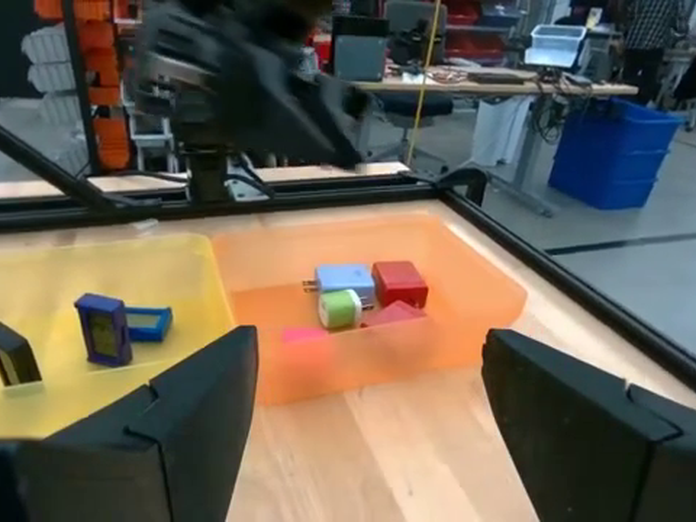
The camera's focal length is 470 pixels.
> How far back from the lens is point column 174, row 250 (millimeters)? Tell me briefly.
Maybe 467 millimeters.
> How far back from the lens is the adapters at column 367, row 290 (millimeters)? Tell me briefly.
Maybe 480 millimeters.
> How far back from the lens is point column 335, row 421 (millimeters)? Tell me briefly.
Maybe 359 millimeters.
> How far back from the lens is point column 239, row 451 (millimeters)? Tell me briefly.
Maybe 90 millimeters.
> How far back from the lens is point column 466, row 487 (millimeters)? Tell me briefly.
Maybe 321 millimeters.
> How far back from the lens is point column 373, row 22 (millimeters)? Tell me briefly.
Maybe 2108 millimeters.
